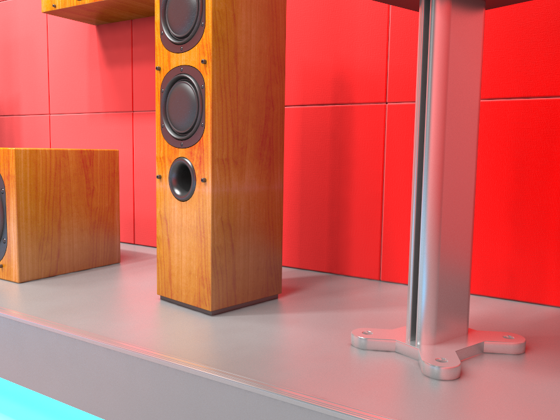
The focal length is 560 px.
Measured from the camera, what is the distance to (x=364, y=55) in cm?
156

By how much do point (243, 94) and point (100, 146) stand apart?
3.72 feet

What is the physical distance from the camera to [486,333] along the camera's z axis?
3.50ft

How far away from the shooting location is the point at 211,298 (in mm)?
1219

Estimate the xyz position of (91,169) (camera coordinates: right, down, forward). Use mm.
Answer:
(-562, -121, 1664)

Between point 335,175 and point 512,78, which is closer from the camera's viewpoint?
point 512,78

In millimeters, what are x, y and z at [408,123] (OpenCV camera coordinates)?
(348, -234, 1505)

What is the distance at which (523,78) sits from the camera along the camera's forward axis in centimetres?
134

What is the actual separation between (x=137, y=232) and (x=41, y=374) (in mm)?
984

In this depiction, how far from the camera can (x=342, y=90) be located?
1.60 meters

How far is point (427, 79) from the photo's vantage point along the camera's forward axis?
95cm

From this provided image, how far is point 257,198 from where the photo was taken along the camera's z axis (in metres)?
1.30

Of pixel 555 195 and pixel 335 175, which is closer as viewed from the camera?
pixel 555 195

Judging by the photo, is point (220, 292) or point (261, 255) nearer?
point (220, 292)

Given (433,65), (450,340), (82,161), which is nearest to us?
(433,65)

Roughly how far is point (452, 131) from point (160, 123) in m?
0.67

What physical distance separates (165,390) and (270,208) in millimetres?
515

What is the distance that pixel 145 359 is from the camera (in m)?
0.99

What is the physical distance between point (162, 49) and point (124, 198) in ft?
3.19

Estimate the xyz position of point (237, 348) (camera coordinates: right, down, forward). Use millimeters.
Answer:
(-78, 256, 1030)

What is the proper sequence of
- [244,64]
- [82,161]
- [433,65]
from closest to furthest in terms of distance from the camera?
[433,65]
[244,64]
[82,161]

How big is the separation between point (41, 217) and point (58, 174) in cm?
13

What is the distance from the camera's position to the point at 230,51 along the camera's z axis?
1.20m
